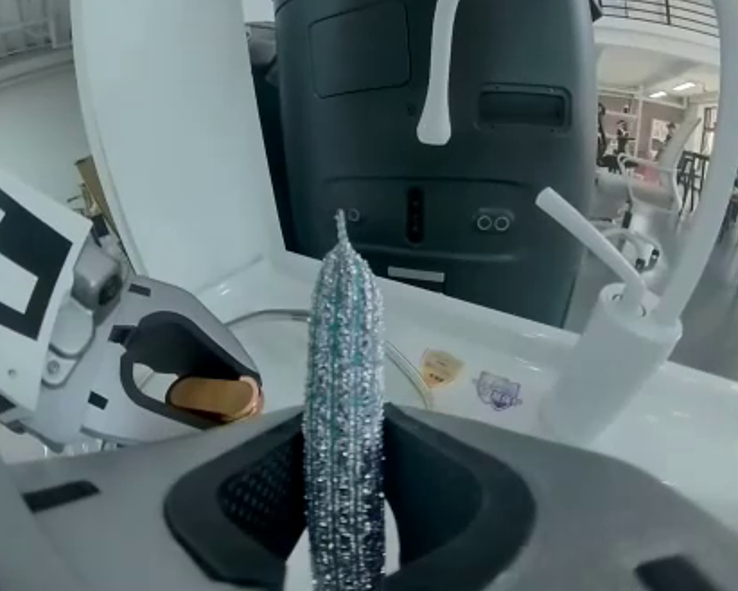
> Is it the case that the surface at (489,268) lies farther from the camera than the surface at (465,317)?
Yes
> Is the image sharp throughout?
No, the image looks somewhat soft, especially in the background.
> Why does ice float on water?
Ice floats because it is less dense than liquid water.
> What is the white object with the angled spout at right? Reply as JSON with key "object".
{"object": "bottle"}
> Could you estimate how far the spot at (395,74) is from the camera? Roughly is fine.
Close to 30 centimeters.
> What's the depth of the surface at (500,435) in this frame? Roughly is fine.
It's about 7 centimeters away.
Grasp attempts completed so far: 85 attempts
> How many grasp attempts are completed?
So far, 85 attempts have been completed.
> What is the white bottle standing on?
The white bottle is standing on a glossy white surface.
